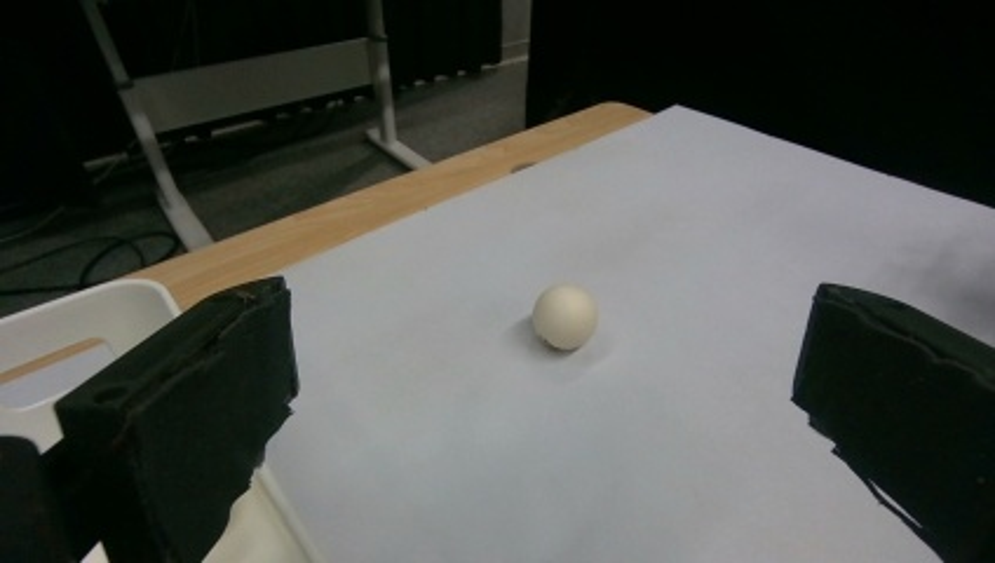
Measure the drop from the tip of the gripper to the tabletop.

158 mm

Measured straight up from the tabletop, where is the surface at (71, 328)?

82 mm

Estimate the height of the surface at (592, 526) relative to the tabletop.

0 mm

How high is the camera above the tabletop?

235 mm

